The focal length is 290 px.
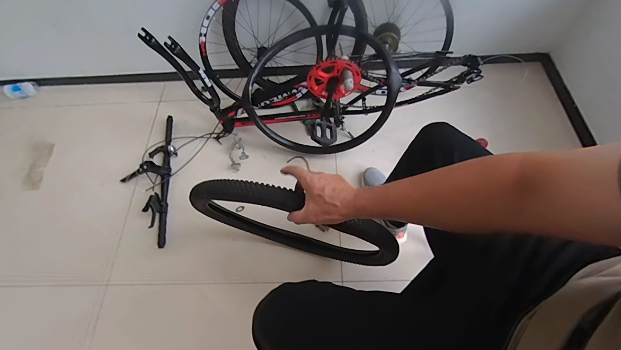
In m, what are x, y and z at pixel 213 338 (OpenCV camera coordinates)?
(-0.293, 0.491, 0.888)

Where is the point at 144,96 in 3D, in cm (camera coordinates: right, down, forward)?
(-75.0, -35.5, 133.2)

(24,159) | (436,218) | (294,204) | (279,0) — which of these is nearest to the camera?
(436,218)

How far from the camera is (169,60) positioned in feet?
3.04

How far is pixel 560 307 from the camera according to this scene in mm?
334

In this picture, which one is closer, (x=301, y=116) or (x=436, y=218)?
(x=436, y=218)

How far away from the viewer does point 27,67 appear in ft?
4.41

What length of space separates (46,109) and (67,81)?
0.532 feet

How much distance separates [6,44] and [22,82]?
17.1 centimetres

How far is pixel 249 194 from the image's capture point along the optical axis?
0.55 meters

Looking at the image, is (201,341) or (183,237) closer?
(201,341)

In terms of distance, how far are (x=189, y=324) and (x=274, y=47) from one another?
3.129ft

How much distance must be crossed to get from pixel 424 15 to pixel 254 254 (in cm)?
101.0

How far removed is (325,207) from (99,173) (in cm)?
112.9

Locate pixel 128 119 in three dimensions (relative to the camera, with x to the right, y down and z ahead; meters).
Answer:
(-0.788, -0.240, 1.277)

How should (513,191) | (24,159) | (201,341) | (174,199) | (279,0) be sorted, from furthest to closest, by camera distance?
(24,159)
(174,199)
(279,0)
(201,341)
(513,191)

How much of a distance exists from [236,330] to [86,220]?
2.378 ft

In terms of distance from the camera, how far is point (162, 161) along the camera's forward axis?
1.16 m

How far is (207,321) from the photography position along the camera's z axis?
2.951 feet

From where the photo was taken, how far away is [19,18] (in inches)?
46.86

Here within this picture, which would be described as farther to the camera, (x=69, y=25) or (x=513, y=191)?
(x=69, y=25)

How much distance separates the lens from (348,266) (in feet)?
3.19

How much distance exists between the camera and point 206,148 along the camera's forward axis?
1202mm
